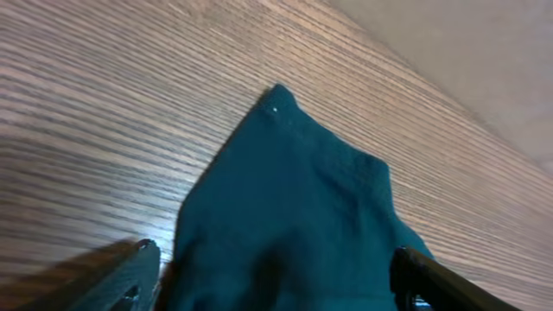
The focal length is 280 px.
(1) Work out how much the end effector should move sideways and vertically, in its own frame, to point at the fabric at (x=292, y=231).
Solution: right: 0.008 meters; down: 0.022 meters
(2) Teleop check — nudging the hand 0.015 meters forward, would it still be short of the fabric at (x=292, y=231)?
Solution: yes
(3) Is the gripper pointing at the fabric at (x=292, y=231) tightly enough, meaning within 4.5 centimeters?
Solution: yes
